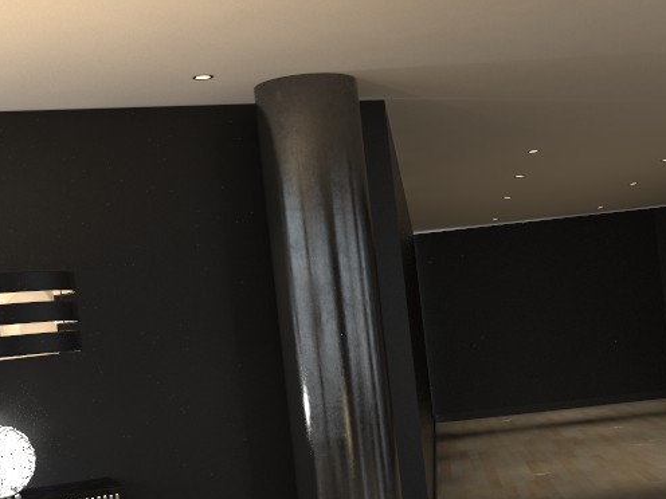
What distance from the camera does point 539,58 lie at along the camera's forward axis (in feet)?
20.8

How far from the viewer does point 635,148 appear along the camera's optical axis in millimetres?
10274

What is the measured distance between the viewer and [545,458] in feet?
36.7

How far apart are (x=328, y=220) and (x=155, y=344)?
3.94 feet

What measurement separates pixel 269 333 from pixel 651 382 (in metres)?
11.1

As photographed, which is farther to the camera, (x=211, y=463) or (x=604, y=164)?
(x=604, y=164)

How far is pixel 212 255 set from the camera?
6.63m

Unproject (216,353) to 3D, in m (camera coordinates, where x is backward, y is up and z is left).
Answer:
(-6.58, -0.58, 0.64)

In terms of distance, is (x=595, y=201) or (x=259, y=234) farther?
(x=595, y=201)

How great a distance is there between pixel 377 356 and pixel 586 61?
6.57 feet

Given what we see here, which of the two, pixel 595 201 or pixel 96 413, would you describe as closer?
pixel 96 413

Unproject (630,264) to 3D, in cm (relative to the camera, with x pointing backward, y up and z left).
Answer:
(-1669, -22, -425)

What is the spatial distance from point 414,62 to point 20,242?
2.25 m

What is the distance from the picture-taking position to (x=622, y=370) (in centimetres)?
1660

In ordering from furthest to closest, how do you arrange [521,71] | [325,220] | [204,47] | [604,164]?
[604,164], [521,71], [325,220], [204,47]

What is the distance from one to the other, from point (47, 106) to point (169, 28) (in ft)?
4.99

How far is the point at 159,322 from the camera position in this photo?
21.3 feet

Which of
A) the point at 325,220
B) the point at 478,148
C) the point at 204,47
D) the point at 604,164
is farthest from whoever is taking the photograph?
the point at 604,164

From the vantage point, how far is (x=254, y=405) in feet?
21.7

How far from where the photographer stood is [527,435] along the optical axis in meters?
13.6

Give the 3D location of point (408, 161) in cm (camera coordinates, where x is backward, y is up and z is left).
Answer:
(-971, 71, -62)

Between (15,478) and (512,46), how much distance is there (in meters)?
3.21

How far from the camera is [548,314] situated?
1674 cm
